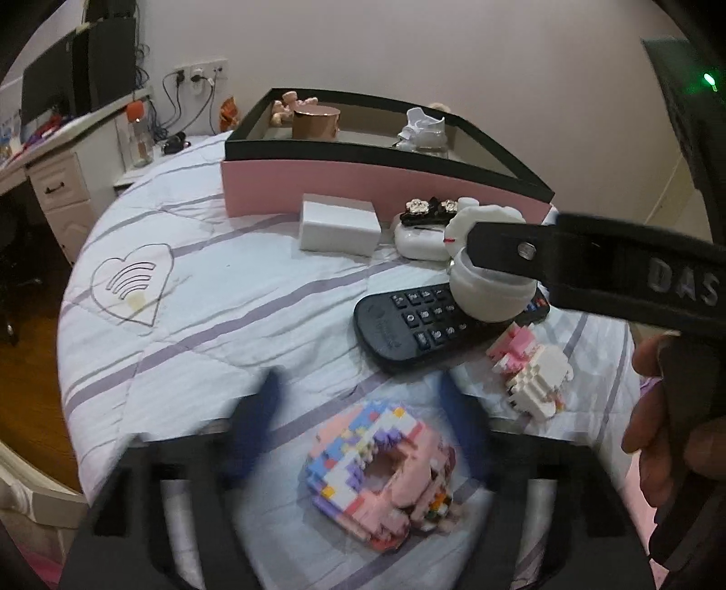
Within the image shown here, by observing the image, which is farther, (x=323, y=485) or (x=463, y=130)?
(x=463, y=130)

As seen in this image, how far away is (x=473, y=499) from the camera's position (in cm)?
9.0

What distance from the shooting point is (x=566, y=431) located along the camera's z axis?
11.4 cm

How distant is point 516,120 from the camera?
3.309ft

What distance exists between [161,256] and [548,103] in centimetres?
165.8

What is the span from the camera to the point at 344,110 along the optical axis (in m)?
0.320

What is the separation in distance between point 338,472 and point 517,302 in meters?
0.106

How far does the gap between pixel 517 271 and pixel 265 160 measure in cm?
15.6

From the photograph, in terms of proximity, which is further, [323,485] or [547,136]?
[547,136]

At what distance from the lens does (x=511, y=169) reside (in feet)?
0.832

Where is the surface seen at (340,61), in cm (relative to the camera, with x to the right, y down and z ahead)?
(-6.3, -92.3, 79.6)

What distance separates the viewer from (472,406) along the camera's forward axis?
0.088 metres

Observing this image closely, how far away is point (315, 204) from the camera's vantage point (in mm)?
171

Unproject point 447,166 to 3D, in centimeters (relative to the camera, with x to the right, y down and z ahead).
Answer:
(6.5, -9.4, 17.8)

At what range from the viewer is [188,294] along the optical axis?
132 mm

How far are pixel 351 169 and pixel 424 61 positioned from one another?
1.124m

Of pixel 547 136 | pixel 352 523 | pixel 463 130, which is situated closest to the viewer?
pixel 352 523

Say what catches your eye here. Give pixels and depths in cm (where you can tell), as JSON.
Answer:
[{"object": "black remote", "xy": [409, 327], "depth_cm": 13.5}, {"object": "white jar", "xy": [490, 277]}, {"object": "pastel brick donut", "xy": [381, 472], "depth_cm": 9.3}, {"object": "white charger block", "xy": [340, 229], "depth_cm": 16.4}]
